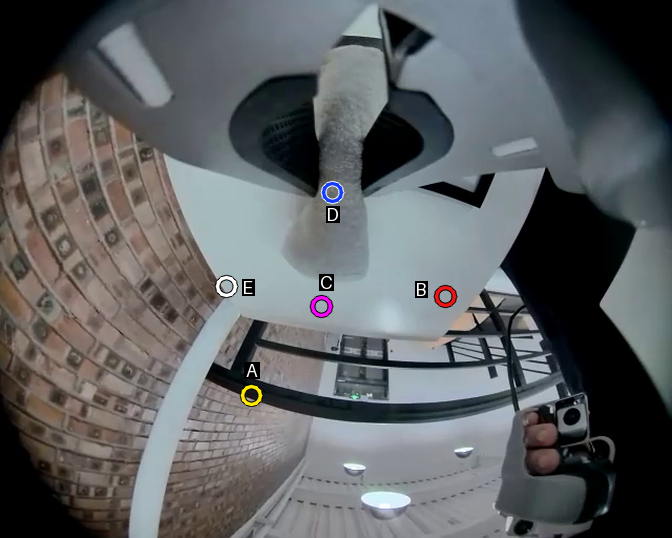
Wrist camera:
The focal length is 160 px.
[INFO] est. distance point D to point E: 38.1 centimeters
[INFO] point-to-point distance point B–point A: 71.0 centimeters
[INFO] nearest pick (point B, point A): point B
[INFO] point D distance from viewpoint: 9.9 centimeters
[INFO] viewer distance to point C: 33.9 centimeters
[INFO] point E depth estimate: 35.1 centimeters
